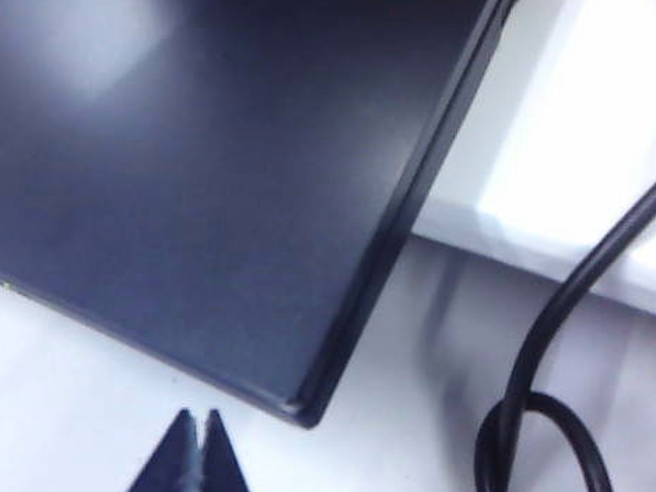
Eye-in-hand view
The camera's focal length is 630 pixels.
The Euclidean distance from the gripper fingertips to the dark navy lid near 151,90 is 0.09m.
